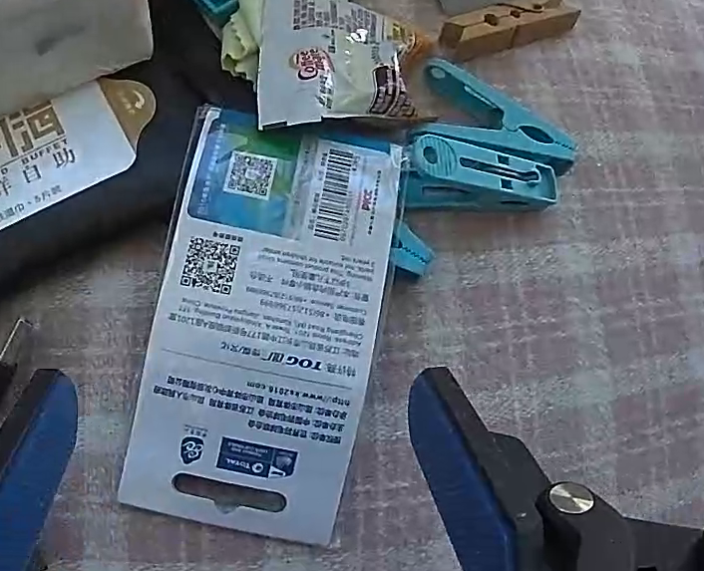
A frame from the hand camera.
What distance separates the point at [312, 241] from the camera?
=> ~5.7 inches.
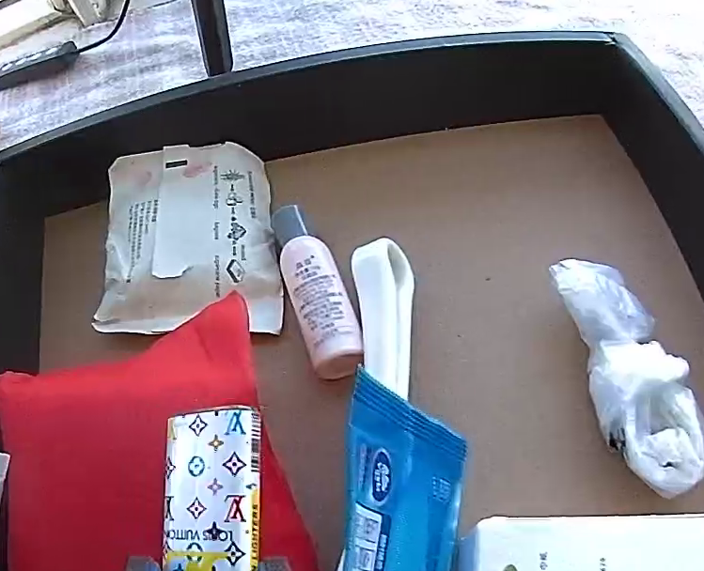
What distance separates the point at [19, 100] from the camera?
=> ~12.5 inches.
